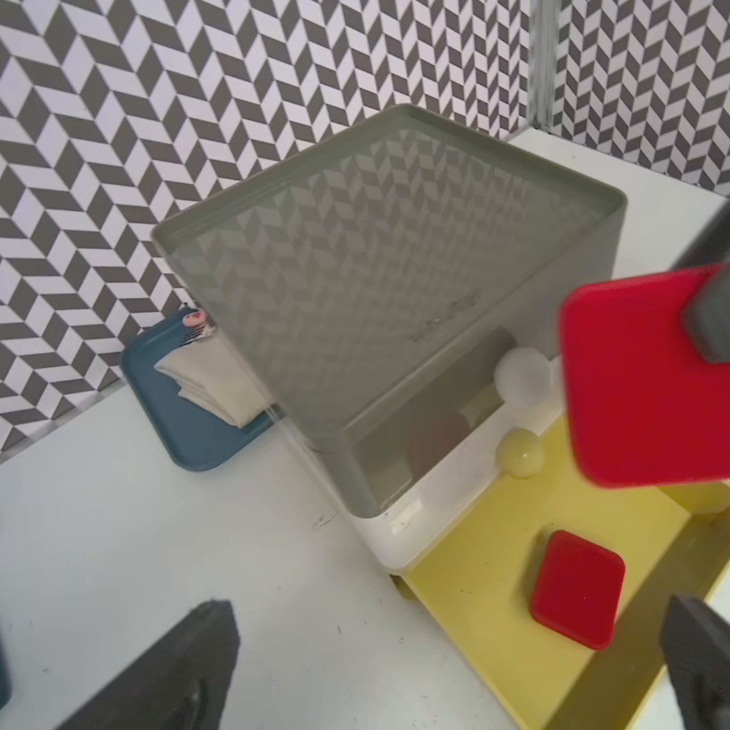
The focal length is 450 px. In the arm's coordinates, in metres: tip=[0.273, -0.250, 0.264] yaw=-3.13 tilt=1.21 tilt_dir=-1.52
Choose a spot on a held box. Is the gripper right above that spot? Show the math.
Held box: pixel (678, 405)
Where the gripper would land: (471, 728)
Gap right in the image ≈ 0.064 m
Gap up in the image ≈ 0.040 m
Image right, in the arm's axes = (cos(yaw), sin(yaw)) = (cos(-3.13), sin(-3.13)) = (-1.000, -0.012)
Image up, in the arm's axes = (-sin(yaw), cos(yaw)) = (0.012, -1.000)
Move = gap right * image right + gap up * image up = 0.064 * (-1.000, -0.012) + 0.040 * (0.012, -1.000) = (-0.064, -0.041) m
New position = tip + move = (0.273, -0.250) + (-0.064, -0.041) = (0.209, -0.291) m
Length of the move = sqrt((-0.064)^2 + (-0.041)^2) = 0.076 m
Lined up (within 0.02 m)? 0.076 >= 0.02, so no
